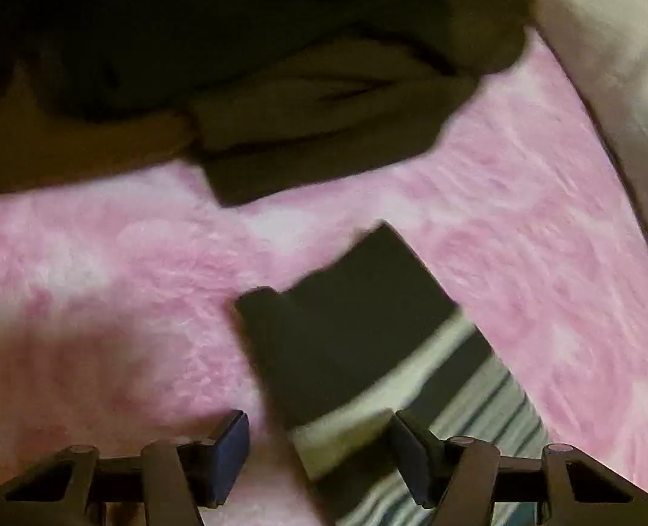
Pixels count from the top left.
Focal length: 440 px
What is the true 3D distance from the surface at x=642, y=328 to the surface at x=548, y=359? (Unit: mm) Leave out the unit. Answer: 87
How much extra distance from the camera does the surface at x=639, y=260 have compared with the surface at x=466, y=270? (Unit: mm) Leave out the unit. Answer: 60
What's the extra depth of the surface at x=486, y=167 beyond the surface at x=424, y=481? (Unit: mm) Leave out the unit. Answer: 97
Quick one: the surface at x=642, y=328 or the surface at x=507, y=318, which is farther out from the camera? Answer: surface at x=642, y=328
